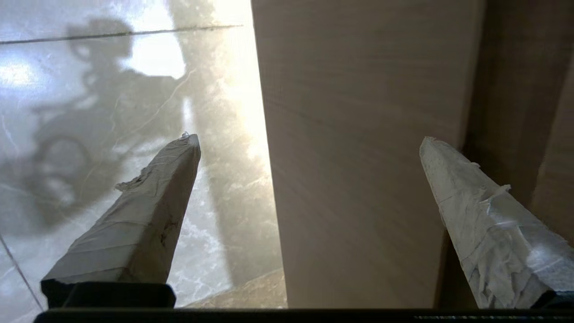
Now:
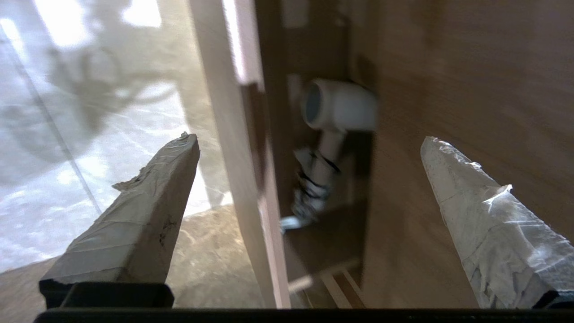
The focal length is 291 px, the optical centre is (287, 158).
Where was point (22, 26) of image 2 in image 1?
out of view
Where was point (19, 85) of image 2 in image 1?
out of view
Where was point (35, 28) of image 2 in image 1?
out of view
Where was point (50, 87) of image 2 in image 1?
out of view
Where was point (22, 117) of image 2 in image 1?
out of view
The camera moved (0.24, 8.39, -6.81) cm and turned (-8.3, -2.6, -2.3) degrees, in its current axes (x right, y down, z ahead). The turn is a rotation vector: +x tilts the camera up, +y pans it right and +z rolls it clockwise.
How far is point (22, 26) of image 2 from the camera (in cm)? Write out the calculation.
Match in image 1: out of view, so can't triangulate
Depth ~ 44.0 cm
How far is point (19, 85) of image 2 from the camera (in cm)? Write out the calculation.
Match in image 1: out of view, so can't triangulate
Depth ~ 47.0 cm
